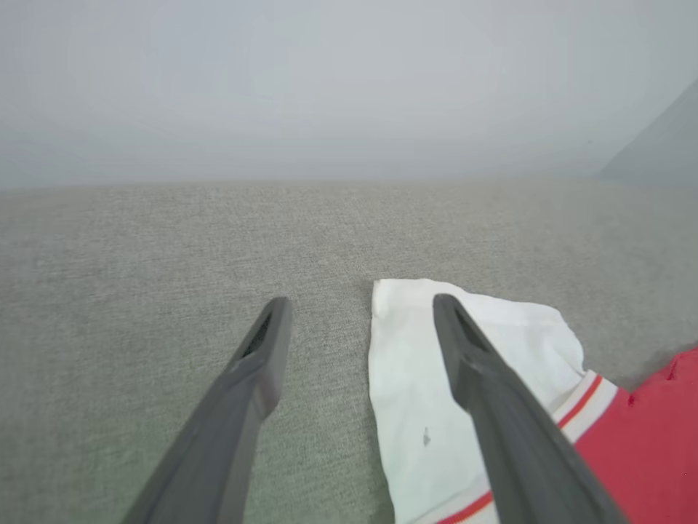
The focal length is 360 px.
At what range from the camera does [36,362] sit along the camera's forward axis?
0.19m

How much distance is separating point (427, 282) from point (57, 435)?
0.760 feet

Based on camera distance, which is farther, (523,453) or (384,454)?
(384,454)

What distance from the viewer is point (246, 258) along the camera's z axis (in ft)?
0.84

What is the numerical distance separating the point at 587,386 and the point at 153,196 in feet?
1.10

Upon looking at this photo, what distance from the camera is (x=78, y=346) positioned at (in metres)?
0.20

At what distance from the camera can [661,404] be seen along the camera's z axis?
0.25 m

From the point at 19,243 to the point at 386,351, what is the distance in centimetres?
24.3

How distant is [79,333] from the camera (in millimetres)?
203

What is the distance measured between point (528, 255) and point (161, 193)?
0.31m

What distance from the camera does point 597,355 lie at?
0.863 ft

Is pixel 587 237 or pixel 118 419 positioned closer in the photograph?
pixel 118 419

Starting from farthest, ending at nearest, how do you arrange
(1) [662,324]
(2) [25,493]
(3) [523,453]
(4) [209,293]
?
(1) [662,324]
(4) [209,293]
(2) [25,493]
(3) [523,453]

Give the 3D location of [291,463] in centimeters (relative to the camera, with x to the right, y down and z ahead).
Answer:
(-2.8, 10.0, 18.2)

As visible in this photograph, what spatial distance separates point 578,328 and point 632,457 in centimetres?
9.3

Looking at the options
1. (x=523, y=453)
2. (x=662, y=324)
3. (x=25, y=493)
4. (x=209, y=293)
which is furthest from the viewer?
(x=662, y=324)

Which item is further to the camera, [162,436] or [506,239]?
[506,239]

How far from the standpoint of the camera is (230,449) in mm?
66

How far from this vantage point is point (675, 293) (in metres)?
0.34

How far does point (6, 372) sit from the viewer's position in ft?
0.60

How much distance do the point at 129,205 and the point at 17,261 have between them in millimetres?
73

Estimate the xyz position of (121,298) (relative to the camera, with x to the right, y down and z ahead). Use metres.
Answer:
(-0.135, 0.022, 0.220)

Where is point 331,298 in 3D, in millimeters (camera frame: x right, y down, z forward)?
(-11, 24, 248)
